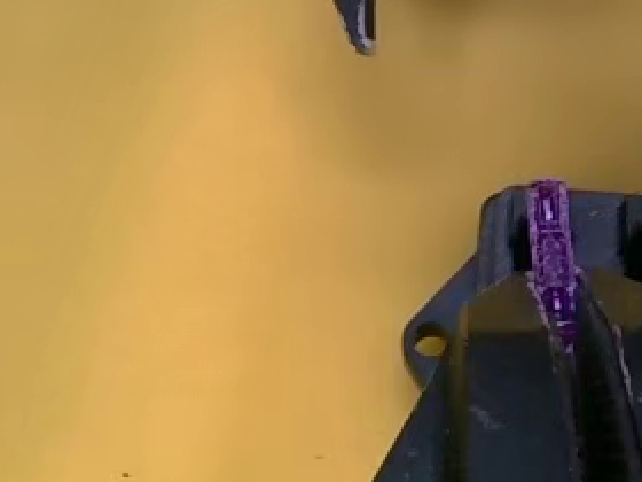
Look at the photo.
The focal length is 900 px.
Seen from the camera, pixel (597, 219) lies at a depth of 11.6 centimetres.
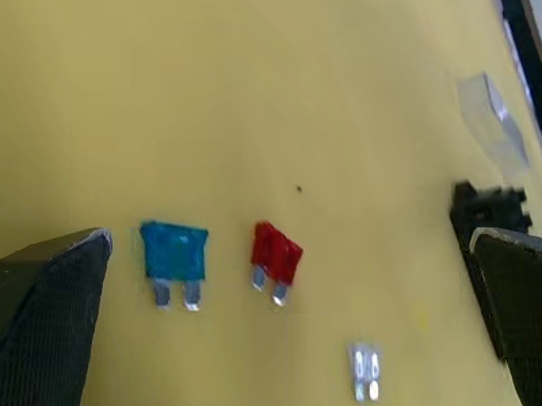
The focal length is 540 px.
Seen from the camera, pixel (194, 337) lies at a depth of 12.4 centimetres.
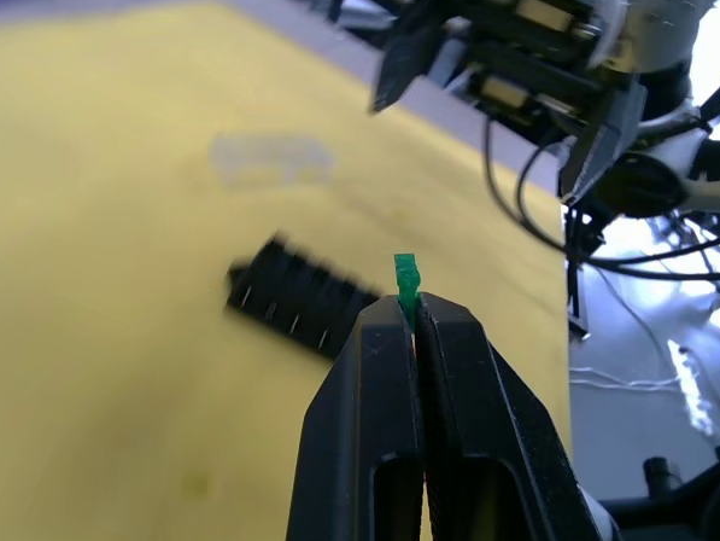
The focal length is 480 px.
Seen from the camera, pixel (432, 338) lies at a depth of 7.5 centimetres.
